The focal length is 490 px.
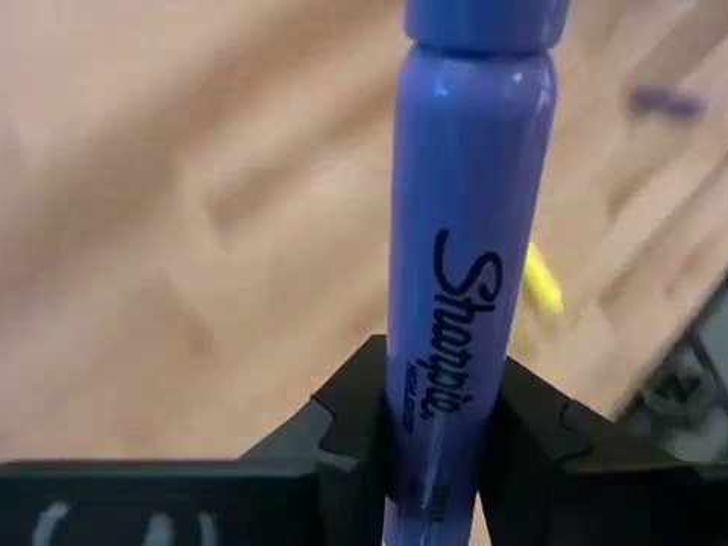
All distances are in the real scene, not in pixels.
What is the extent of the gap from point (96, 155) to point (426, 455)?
10.12 inches

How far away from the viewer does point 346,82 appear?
0.31 m

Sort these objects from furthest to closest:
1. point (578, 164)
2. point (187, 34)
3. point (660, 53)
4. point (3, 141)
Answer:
point (660, 53)
point (578, 164)
point (187, 34)
point (3, 141)

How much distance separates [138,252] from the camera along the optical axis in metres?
0.27

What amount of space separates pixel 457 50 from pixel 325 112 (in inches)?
10.61

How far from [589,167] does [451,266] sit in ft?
1.26

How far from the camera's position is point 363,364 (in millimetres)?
88

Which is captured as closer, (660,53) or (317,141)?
(317,141)

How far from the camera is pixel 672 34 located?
0.42 meters

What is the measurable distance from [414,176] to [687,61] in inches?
19.99

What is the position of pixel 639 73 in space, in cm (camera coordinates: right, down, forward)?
(23.7, -17.2, 41.0)

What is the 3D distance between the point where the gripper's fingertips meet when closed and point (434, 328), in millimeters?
46

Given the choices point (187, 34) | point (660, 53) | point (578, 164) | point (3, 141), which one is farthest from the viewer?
point (660, 53)

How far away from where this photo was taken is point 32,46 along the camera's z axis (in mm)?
250

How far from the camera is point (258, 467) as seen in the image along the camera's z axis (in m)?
0.04

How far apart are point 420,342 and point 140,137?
0.26 m

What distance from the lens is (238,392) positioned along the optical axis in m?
0.30

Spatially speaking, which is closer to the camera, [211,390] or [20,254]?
[20,254]

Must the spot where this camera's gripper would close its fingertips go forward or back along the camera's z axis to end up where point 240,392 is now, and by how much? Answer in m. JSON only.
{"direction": "forward", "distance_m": 0.188}

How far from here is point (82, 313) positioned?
0.26m

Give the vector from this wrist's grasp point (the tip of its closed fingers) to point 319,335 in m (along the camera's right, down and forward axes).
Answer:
(-0.043, 0.020, 0.205)

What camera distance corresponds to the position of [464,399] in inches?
2.73

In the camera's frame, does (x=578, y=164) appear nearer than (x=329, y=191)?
No

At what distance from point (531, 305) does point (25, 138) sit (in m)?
0.34

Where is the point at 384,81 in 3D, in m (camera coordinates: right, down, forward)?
(0.014, -0.126, 0.322)

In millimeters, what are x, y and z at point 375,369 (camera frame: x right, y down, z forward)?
(2, 17, 86)

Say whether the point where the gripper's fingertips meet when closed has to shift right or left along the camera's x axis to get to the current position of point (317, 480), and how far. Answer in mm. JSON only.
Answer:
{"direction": "left", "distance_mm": 19}
